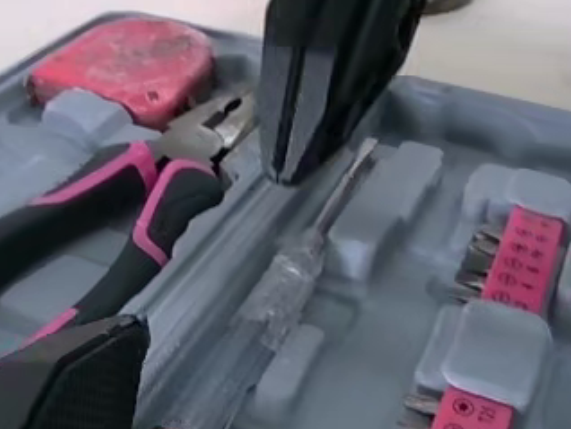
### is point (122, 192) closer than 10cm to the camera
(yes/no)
no

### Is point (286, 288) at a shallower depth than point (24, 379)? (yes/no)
no

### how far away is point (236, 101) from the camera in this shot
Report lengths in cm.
27.7cm

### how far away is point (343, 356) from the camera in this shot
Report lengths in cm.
18.1cm

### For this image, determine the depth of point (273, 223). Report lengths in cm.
20.9cm

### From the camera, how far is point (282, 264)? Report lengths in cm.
20.0cm

